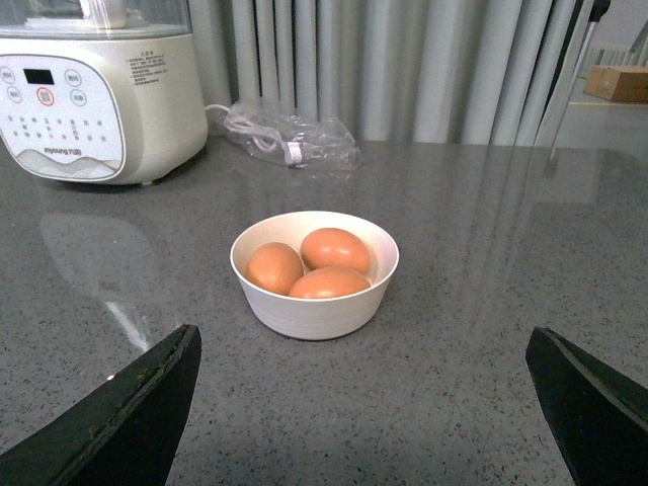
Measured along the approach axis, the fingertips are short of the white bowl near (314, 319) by 11.8 cm.
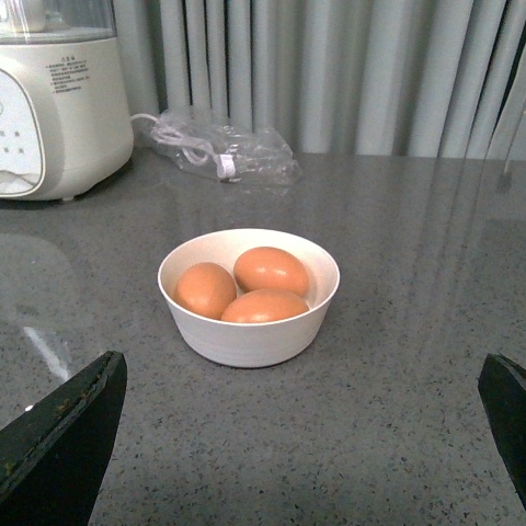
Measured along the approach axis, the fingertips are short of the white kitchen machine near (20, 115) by 35.5 cm.
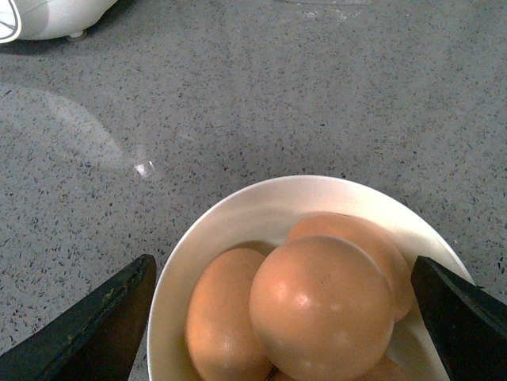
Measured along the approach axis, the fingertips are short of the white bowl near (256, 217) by 4.0 cm.
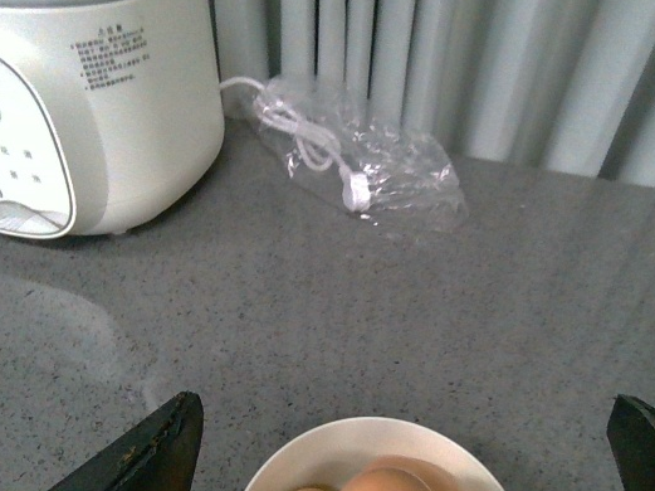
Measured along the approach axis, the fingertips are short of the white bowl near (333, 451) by 8.6 cm.
